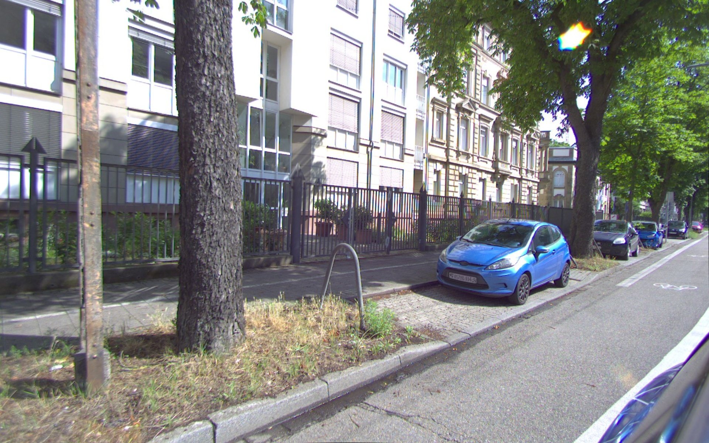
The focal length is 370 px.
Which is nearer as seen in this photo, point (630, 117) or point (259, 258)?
point (259, 258)

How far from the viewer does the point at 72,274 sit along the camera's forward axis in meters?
5.91

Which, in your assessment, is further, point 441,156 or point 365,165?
point 441,156

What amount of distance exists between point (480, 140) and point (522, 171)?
8.10 meters

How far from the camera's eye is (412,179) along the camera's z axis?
21.9 m

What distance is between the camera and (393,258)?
10.6m

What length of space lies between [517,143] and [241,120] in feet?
110

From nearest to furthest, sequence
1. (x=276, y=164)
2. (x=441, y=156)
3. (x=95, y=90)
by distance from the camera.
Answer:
1. (x=95, y=90)
2. (x=276, y=164)
3. (x=441, y=156)

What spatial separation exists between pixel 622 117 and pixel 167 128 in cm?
1936

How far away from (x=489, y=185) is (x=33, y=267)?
28140mm

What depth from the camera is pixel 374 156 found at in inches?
770

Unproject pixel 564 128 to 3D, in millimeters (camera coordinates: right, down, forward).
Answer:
(6765, -2691, 11560)

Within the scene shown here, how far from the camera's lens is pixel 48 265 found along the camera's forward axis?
7.11m

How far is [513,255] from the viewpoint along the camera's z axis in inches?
256

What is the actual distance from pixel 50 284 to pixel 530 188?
120 feet

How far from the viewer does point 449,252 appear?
7.15 m

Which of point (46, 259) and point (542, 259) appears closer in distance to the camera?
point (46, 259)

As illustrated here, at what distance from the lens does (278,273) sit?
7.63m

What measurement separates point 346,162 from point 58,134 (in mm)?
11248

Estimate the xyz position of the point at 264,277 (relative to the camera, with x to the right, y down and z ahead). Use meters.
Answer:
(-1.67, 1.14, 7.24)

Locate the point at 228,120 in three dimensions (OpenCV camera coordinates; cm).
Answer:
(-112, -85, 336)

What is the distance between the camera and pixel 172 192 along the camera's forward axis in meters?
12.6

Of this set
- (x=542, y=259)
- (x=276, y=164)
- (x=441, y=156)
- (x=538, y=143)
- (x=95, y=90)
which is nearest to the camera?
(x=95, y=90)
